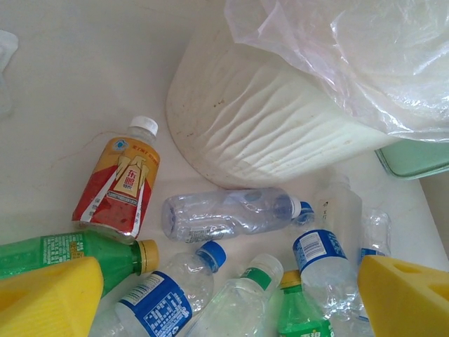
**Is the liner neither right of the centre nor in the exact middle of the photo?**
no

**If someone viewed this photo upside down, would the liner look lower than the red-orange labelled bottle at pixel [119, 182] to them?**
yes

**Cropping in from just one edge, from which edge, bottom or top, would the red-orange labelled bottle at pixel [119, 182] survive longer than the liner?**
top

**Suppose a light puff of air blows the red-orange labelled bottle at pixel [119, 182] slightly toward the camera's right. Do the red-orange labelled bottle at pixel [119, 182] and the liner end up further apart or closer together?**
closer together

**In a selfie-style mirrored version of this photo, is the red-orange labelled bottle at pixel [119, 182] on the right side?**
yes

